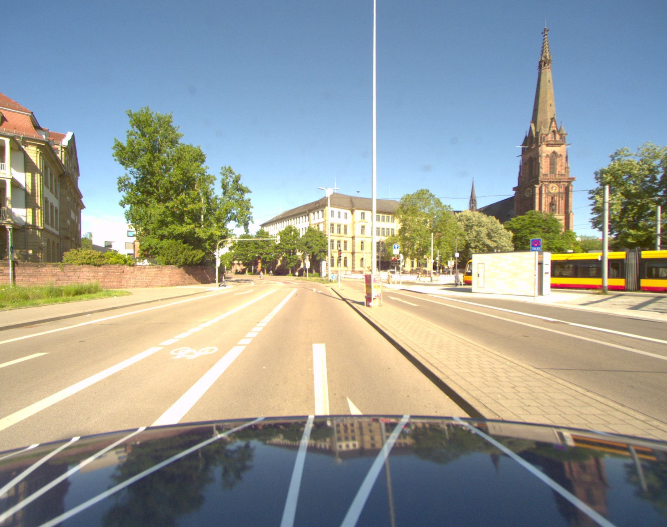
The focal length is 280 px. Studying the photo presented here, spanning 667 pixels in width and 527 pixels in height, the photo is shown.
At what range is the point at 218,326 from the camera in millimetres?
8711

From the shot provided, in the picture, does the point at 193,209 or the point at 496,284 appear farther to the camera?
the point at 193,209

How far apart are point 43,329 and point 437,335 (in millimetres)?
12035

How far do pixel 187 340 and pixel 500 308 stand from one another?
1330cm

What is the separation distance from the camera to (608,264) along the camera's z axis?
2430 cm

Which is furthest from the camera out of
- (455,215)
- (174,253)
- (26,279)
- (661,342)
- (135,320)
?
(455,215)

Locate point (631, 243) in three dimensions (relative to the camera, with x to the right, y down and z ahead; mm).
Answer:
(43695, -2855, 45329)

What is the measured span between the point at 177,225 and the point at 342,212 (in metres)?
51.0

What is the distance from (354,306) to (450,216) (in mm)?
57626

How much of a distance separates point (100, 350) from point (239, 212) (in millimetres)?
30204

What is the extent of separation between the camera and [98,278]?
2248 centimetres

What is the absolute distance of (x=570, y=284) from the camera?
26091 mm

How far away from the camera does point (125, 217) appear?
32764 mm

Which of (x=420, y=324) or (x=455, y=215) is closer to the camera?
(x=420, y=324)

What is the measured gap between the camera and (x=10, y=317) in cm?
955

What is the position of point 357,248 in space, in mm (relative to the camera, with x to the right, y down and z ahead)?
(6393, -4136, 80777)

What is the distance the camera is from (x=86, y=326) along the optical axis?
8911 mm

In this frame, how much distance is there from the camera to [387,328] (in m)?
7.53

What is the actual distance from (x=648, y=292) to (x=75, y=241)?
68494 mm

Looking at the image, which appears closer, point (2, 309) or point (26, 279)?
point (2, 309)

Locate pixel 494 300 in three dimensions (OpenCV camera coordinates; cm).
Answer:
(904, 212, 1667)

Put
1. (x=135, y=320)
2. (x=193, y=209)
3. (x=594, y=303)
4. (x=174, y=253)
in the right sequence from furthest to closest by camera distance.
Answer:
(x=193, y=209), (x=174, y=253), (x=594, y=303), (x=135, y=320)

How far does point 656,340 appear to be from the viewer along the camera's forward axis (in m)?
7.57
